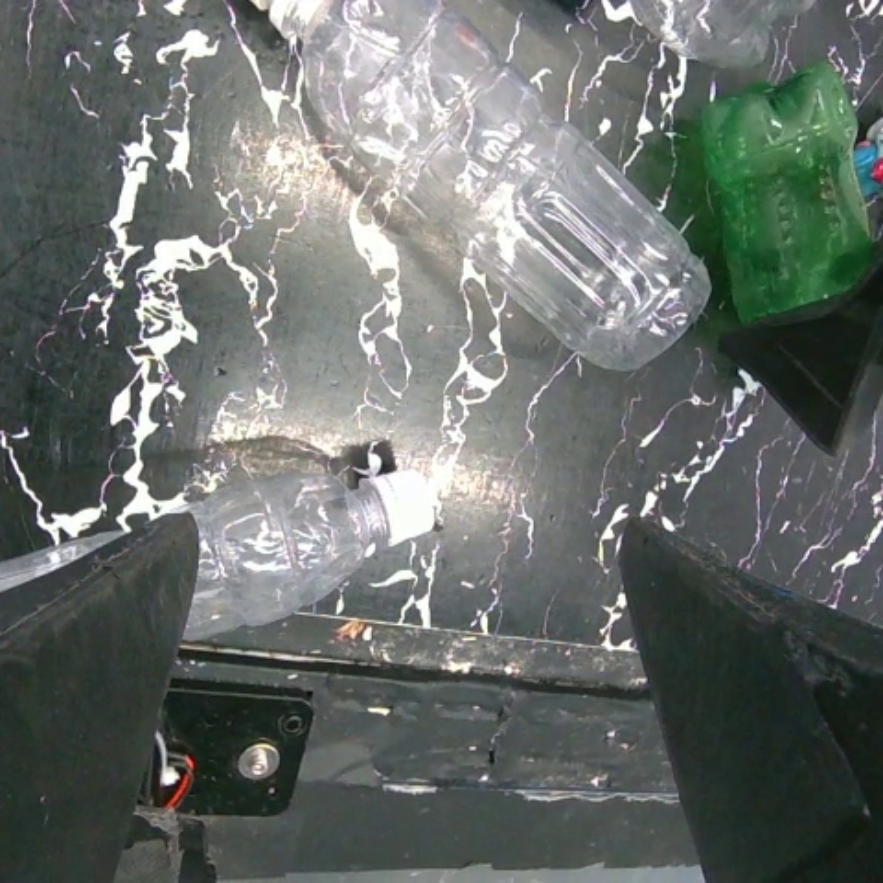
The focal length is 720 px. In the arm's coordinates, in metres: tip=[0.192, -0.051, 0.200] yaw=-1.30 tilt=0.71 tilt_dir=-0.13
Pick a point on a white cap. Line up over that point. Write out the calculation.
White cap: pixel (407, 497)
Where the gripper would land: (281, 398)
Gap right in the image ≈ 0.047 m
Gap up in the image ≈ -0.039 m
Image right, in the arm's axes = (cos(yaw), sin(yaw)) = (cos(-1.30), sin(-1.30)) = (0.267, -0.964)
Image up, in the arm's axes = (-sin(yaw), cos(yaw)) = (0.964, 0.267)
Move = gap right * image right + gap up * image up = 0.047 * (0.267, -0.964) + (-0.039) * (0.964, 0.267) = (-0.025, -0.056) m
Goal = tip + move = (0.192, -0.051) + (-0.025, -0.056) = (0.167, -0.107) m
Distance to move = sqrt((-0.025)^2 + (-0.056)^2) = 0.061 m
Already lined up (within 0.02 m)? 0.061 >= 0.02, so no
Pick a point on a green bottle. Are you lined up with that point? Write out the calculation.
Green bottle: pixel (780, 164)
Where the gripper would land: (281, 398)
Gap right in the image ≈ 0.202 m
Gap up in the image ≈ 0.101 m
Image right, in the arm's axes = (cos(yaw), sin(yaw)) = (cos(-1.30), sin(-1.30)) = (0.267, -0.964)
Image up, in the arm's axes = (-sin(yaw), cos(yaw)) = (0.964, 0.267)
Move = gap right * image right + gap up * image up = 0.202 * (0.267, -0.964) + 0.101 * (0.964, 0.267) = (0.151, -0.168) m
Goal = tip + move = (0.192, -0.051) + (0.151, -0.168) = (0.343, -0.219) m
Distance to move = sqrt(0.151^2 + (-0.168)^2) = 0.226 m
Lined up (within 0.02 m)? 0.226 >= 0.02, so no
